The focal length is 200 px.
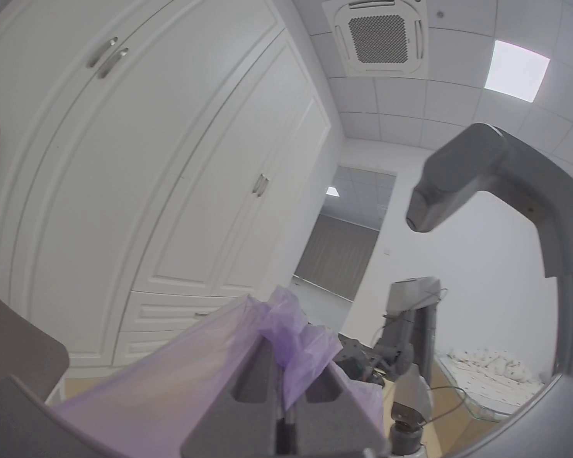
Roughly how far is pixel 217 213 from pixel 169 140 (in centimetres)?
35.7

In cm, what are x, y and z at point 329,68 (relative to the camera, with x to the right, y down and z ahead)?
(51.0, -189.8, 193.0)

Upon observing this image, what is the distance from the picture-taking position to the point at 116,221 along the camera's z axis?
1.604 ft

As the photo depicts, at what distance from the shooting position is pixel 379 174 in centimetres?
360.5

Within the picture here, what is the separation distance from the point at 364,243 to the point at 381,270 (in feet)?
15.06

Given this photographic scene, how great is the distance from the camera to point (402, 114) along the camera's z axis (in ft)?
6.86

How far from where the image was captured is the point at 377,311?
7.353 ft

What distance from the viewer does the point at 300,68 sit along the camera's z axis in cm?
91.7

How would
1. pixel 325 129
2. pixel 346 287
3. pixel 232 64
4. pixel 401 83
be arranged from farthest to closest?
pixel 346 287 > pixel 401 83 > pixel 325 129 > pixel 232 64

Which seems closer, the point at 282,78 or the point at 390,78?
the point at 282,78

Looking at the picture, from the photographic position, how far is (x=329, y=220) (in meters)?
7.50

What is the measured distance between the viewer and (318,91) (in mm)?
2079

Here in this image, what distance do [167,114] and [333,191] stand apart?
203.55 inches

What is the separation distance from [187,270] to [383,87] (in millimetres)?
2605

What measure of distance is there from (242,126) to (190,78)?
0.29 metres

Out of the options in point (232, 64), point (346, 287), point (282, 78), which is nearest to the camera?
point (232, 64)

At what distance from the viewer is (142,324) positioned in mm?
641

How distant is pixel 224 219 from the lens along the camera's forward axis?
859mm

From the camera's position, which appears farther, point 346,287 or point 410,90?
point 346,287

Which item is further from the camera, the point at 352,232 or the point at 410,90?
the point at 352,232

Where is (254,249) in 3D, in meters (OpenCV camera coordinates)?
(-0.180, 0.114, 1.100)

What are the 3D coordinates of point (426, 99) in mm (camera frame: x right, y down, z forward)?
(1576, -1441, 1698)

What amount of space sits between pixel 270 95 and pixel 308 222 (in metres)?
2.20
